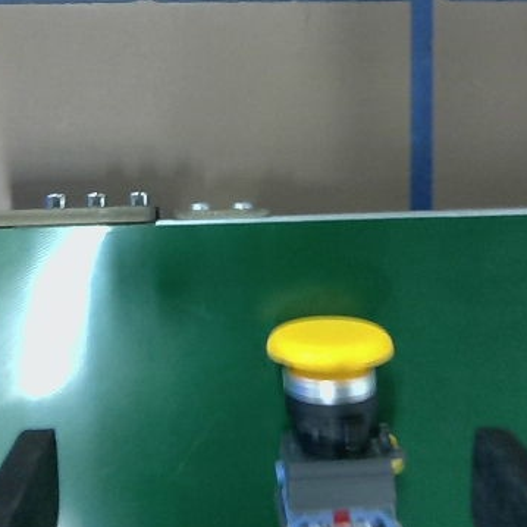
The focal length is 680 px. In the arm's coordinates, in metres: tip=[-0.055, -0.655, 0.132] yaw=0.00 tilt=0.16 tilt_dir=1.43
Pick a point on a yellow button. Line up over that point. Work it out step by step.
Yellow button: pixel (326, 345)
Spot straight below the gripper: (252, 374)
Error right in the image: about 0.024 m
Error up in the image: about 0.011 m
Image right, in the arm's axes = (cos(yaw), sin(yaw)) = (cos(0.00), sin(0.00)) = (1.000, 0.000)
Image up, in the arm's axes = (-sin(yaw), cos(yaw)) = (0.000, 1.000)
Move = error right * image right + error up * image up = 0.024 * (1.000, 0.000) + 0.011 * (0.000, 1.000) = (0.024, 0.011) m
Target = tip + move = (-0.055, -0.655) + (0.024, 0.011) = (-0.031, -0.644) m
Distance to move = sqrt(0.024^2 + 0.011^2) = 0.026 m
Lined up to begin with (within 0.02 m)? 0.026 >= 0.02, so no
